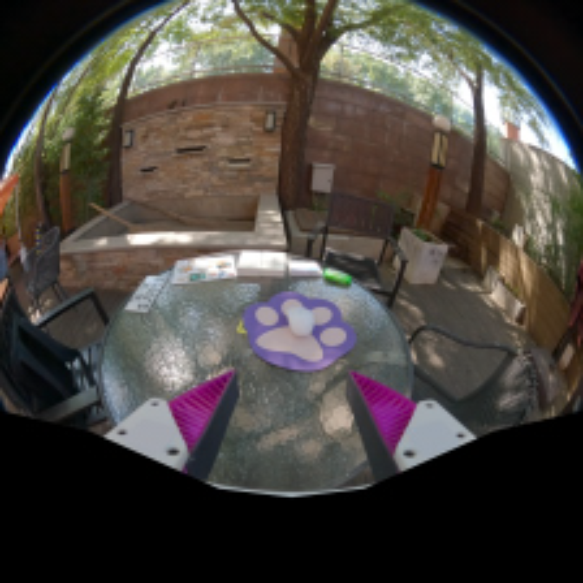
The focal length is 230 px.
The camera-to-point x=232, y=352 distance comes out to 0.46 m.
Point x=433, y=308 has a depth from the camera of 1.92 m.
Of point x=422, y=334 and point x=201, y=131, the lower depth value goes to point x=422, y=334.
